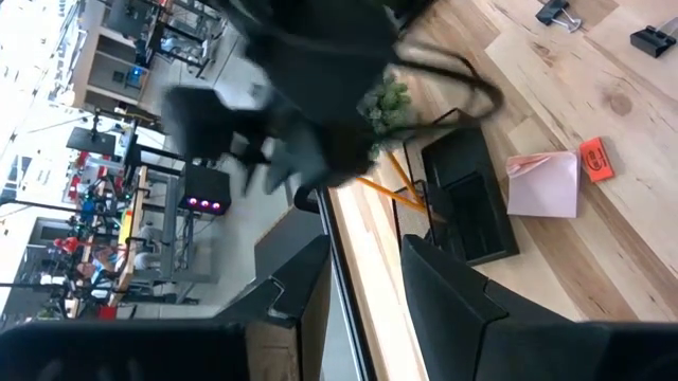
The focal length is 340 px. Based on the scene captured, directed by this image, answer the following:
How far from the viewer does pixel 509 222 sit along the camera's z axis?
17.05 inches

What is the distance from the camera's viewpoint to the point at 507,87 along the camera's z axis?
480 millimetres

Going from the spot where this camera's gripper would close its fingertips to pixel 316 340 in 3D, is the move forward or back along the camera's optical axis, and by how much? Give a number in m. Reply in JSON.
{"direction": "back", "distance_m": 0.033}

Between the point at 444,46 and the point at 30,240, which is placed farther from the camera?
the point at 30,240

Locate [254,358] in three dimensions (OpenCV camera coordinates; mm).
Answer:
(-9, 18, 36)

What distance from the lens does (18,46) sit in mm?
4202

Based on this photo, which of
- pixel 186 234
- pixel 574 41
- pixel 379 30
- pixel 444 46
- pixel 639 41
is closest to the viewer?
pixel 379 30

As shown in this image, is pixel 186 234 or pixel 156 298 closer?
pixel 156 298

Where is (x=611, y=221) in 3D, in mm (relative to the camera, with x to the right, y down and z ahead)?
(282, 30, 353)

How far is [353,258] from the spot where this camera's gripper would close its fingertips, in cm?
56.2

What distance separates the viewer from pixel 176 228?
11.781 feet

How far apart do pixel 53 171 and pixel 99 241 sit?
1.304 meters

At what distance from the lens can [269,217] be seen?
2.988 metres

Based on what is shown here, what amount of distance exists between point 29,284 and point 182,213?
59.60 inches

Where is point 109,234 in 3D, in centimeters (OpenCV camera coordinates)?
(-235.9, 41.9, 346.2)

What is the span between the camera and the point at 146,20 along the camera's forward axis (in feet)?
16.078

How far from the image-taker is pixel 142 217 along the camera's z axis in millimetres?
3443

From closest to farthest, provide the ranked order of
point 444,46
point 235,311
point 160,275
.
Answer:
point 235,311 < point 444,46 < point 160,275

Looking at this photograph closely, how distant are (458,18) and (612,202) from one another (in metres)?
0.393

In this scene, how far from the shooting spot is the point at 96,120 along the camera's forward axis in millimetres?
4044

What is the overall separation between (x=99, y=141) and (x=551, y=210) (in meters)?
4.666

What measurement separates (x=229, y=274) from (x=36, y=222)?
7.289 ft

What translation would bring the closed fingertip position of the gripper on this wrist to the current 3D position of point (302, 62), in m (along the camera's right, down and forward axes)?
(-0.030, -0.085, 0.064)

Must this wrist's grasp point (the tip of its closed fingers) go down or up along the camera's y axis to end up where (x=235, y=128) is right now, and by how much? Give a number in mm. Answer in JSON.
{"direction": "up", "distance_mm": 65}

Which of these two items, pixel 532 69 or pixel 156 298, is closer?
pixel 532 69

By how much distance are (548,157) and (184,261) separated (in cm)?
376.9

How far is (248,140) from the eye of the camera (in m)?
0.253
